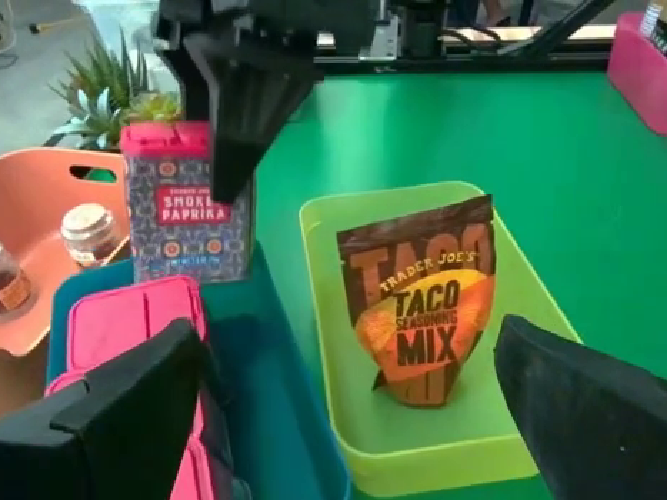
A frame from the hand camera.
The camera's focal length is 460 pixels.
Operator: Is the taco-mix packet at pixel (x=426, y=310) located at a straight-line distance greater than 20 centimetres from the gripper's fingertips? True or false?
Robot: False.
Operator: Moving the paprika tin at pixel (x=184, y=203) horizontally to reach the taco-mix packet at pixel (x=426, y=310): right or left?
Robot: Right.
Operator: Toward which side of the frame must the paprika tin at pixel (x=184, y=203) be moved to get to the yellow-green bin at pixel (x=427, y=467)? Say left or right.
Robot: Right.
